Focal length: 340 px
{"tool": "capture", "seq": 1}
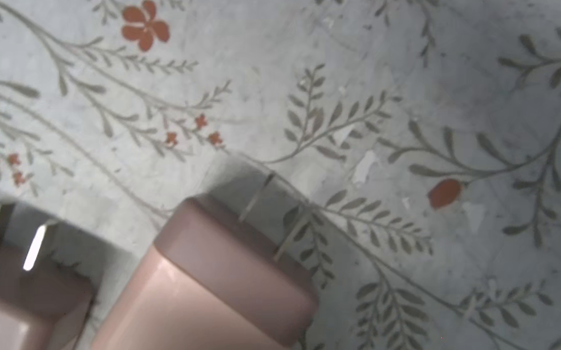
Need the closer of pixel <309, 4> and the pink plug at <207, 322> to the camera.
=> Pretty sure it's the pink plug at <207, 322>.
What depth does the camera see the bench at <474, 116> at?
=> Maybe 109 millimeters.
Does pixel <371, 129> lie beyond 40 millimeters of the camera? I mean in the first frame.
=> Yep.
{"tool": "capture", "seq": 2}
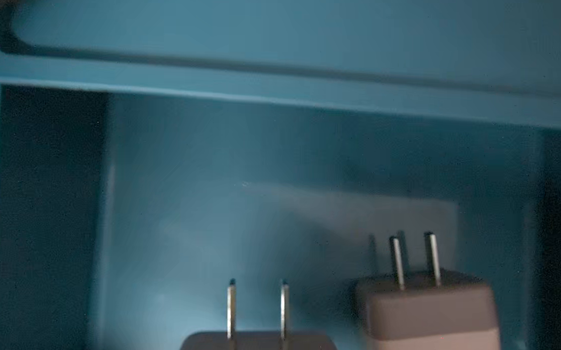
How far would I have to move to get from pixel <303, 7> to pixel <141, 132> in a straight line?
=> 83 millimeters
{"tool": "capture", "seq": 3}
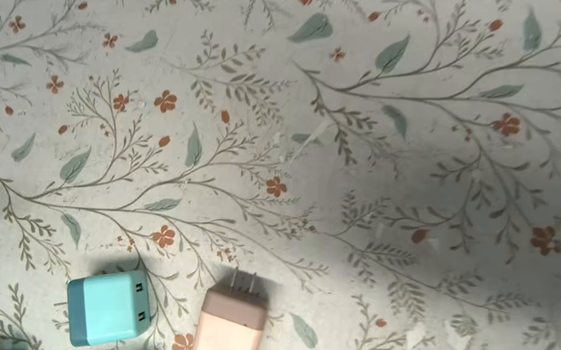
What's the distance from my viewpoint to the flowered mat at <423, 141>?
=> Around 248 millimeters.
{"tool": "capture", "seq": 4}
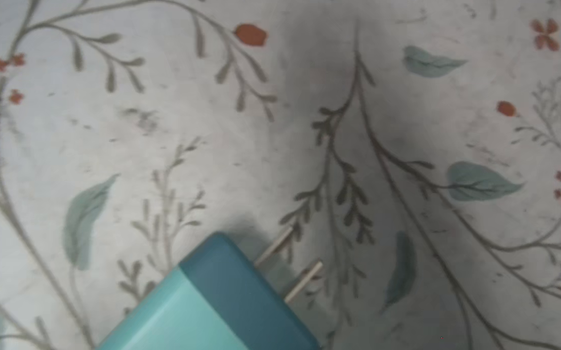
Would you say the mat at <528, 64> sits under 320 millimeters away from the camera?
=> Yep.
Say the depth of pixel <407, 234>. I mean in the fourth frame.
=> I'd estimate 121 millimeters.
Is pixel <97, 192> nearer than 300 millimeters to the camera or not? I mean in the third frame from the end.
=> Yep.
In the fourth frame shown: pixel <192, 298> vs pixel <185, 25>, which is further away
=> Looks like pixel <185, 25>.
